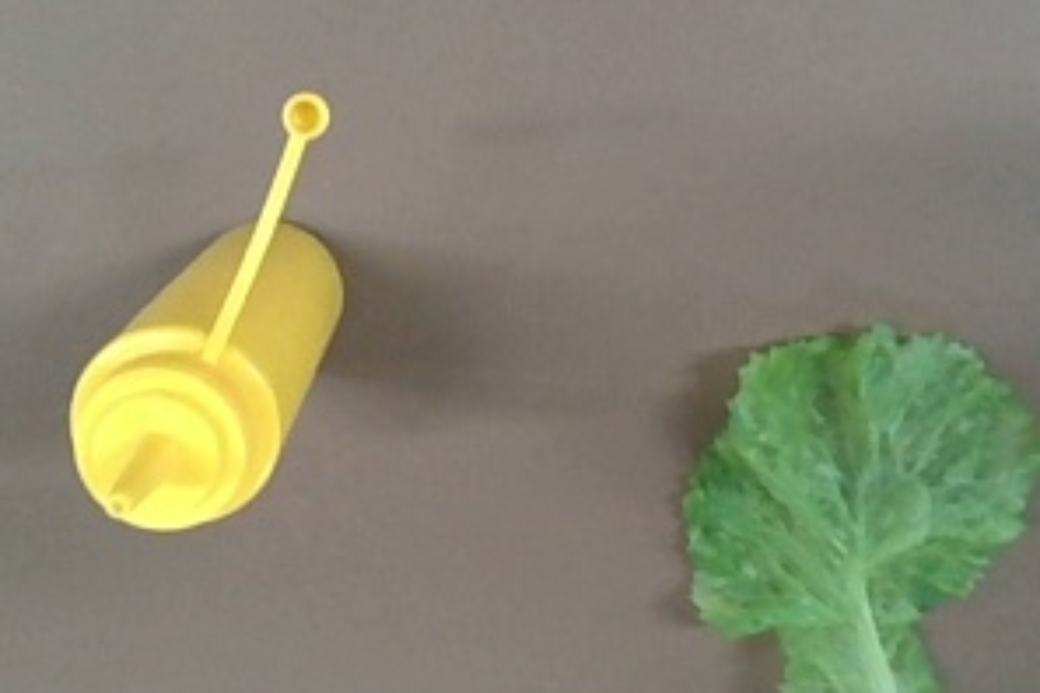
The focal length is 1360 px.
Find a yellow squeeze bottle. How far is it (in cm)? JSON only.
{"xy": [183, 407], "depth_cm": 29.2}
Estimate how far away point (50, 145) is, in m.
0.429
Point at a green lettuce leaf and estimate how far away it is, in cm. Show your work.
Pixel: (859, 488)
Edge pixels: (688, 529), (967, 594)
Size in pixels = √((967 − 688)² + (594 − 529)²) = 286 px
Real size ≈ 10.0 cm
Distance = focal length × real size / size in pixels = 1360 × 10.0 / 286 = 47.6 cm
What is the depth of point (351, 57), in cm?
42.4
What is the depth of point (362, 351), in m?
0.445
